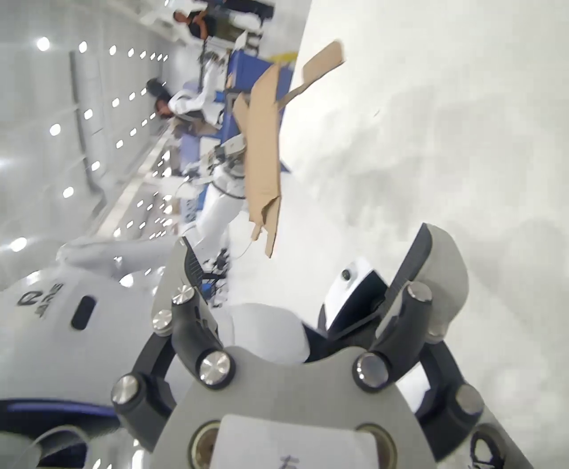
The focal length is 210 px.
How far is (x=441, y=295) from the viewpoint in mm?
76

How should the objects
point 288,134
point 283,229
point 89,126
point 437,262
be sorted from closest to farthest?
1. point 437,262
2. point 288,134
3. point 283,229
4. point 89,126

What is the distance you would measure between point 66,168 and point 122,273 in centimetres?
537.5

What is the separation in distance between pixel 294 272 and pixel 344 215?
1666mm

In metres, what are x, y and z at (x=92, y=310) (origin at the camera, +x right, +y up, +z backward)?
(-0.344, -0.149, -0.334)

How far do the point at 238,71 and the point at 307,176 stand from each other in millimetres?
1029

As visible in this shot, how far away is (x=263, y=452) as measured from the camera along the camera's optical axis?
41 millimetres

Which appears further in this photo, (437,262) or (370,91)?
(370,91)

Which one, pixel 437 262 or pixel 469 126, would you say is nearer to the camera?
pixel 437 262

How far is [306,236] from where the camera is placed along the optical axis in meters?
1.862

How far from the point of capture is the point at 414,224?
0.892ft

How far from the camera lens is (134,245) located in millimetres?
564

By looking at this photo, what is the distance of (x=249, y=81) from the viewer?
1.200m

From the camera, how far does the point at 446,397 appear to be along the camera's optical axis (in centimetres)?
6.0

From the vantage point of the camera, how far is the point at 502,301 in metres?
0.186

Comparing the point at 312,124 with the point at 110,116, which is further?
the point at 110,116

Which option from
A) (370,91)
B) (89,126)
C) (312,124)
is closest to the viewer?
(370,91)

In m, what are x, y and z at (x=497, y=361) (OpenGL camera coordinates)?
(0.189, -0.128, -0.183)

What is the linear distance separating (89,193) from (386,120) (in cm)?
636.7

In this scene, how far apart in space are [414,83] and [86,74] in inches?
258.34

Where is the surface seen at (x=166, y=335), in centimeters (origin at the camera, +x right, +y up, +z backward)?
(-4.7, -4.2, -7.5)

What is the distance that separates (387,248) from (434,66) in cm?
24.2

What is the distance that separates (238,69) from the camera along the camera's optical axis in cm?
115.6
